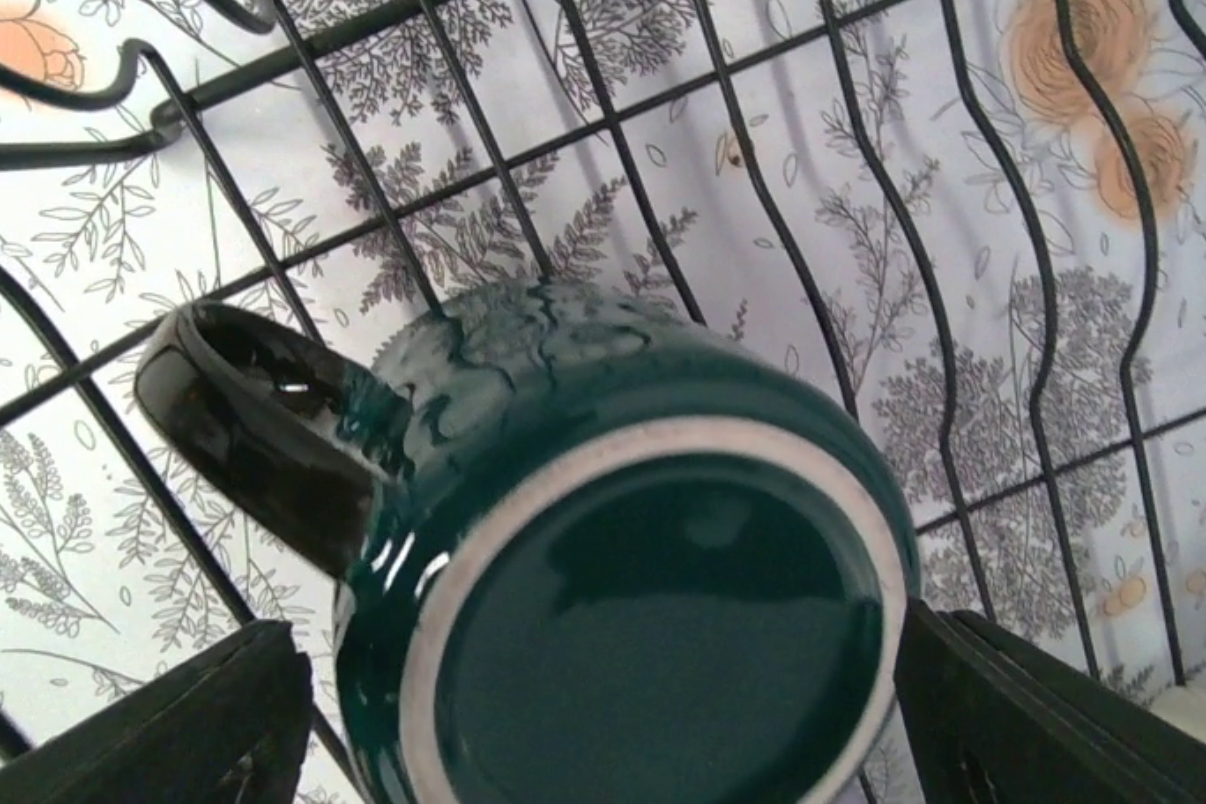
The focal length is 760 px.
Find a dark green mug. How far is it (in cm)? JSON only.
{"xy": [598, 512], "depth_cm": 9.0}
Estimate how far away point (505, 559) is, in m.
0.087
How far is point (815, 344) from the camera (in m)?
0.210
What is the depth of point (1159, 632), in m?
0.262
